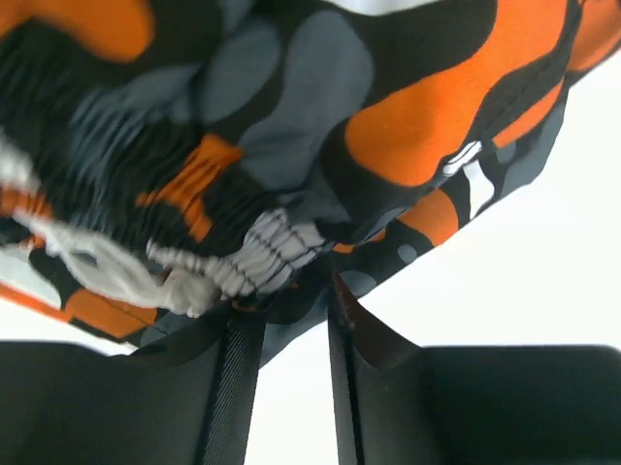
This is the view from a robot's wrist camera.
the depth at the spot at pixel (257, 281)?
11.4 cm
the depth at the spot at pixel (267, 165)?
9.6 cm
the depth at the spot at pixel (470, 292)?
20.7 cm
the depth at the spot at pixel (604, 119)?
19.1 cm
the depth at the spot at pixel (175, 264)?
10.5 cm
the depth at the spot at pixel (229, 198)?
9.8 cm
